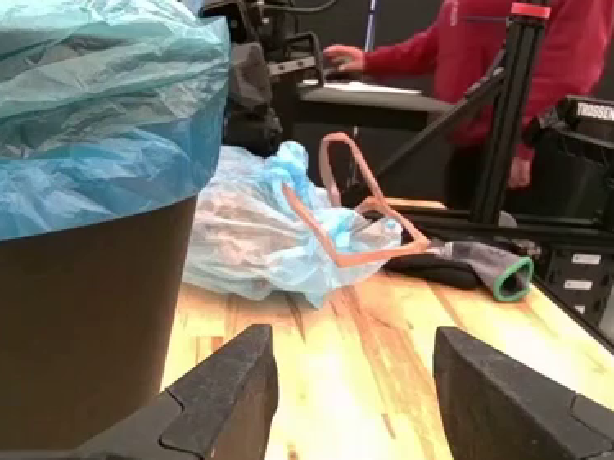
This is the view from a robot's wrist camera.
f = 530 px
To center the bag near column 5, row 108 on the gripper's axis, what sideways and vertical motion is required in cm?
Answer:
left 9.0 centimetres / up 4.6 centimetres
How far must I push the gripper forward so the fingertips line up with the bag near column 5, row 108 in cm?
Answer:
4.5 centimetres
